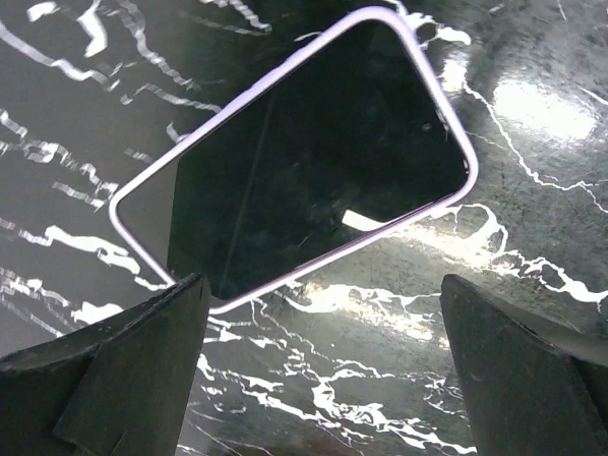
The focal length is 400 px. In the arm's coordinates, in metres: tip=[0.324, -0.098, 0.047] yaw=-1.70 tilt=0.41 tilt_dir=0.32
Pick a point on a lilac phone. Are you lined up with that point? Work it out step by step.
Lilac phone: pixel (304, 156)
Spot straight below the gripper: (339, 239)
Offset right in the picture: about -0.014 m
Offset up in the picture: about 0.038 m
Picture right, in the arm's axes = (cos(yaw), sin(yaw)) = (cos(-1.70), sin(-1.70)) = (-0.129, -0.992)
Picture up, in the arm's axes = (-sin(yaw), cos(yaw)) = (0.992, -0.129)
Move = offset right * picture right + offset up * picture up = -0.014 * (-0.129, -0.992) + 0.038 * (0.992, -0.129) = (0.040, 0.009) m
Goal = tip + move = (0.324, -0.098) + (0.040, 0.009) = (0.364, -0.089) m
Length of the move = sqrt(0.040^2 + 0.009^2) = 0.041 m
Lined up (within 0.02 m)? 0.041 >= 0.02, so no
